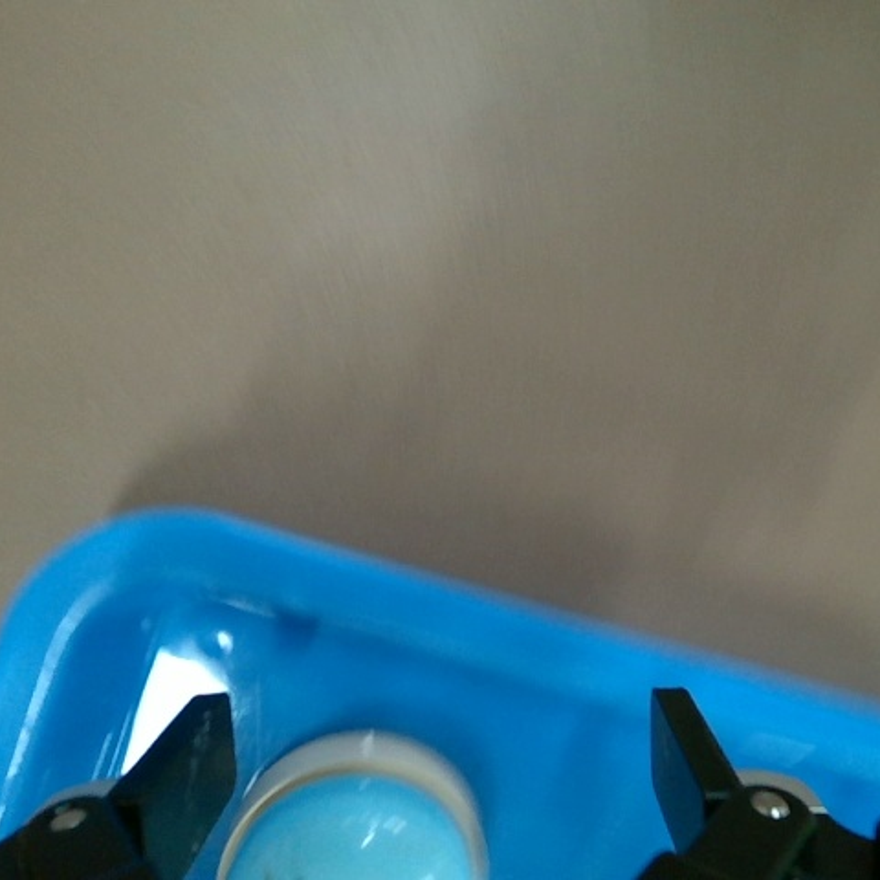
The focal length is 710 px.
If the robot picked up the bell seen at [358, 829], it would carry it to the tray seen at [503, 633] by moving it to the right in the frame.
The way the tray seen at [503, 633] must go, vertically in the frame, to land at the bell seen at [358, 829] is down.
